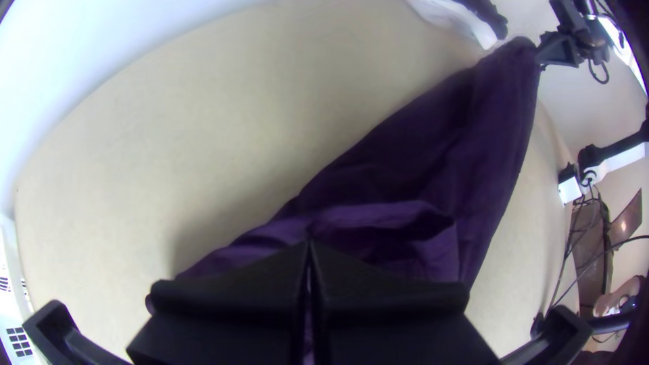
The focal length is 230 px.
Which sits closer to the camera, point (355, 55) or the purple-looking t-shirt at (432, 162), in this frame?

the purple-looking t-shirt at (432, 162)

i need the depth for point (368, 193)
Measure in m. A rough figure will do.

0.18 m

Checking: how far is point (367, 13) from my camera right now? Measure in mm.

347 mm

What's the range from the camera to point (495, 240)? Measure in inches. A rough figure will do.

9 in

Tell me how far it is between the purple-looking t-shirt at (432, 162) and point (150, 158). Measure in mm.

288 mm

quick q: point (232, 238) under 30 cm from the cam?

yes

